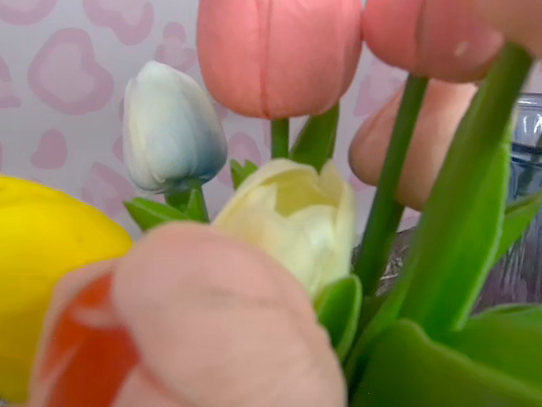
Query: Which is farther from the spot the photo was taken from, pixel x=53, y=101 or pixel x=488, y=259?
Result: That's pixel x=53, y=101.
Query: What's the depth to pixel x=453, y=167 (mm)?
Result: Around 87 millimetres.
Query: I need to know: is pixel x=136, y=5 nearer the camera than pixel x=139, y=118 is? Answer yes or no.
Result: No
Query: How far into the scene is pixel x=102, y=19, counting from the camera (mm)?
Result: That's 408 millimetres.
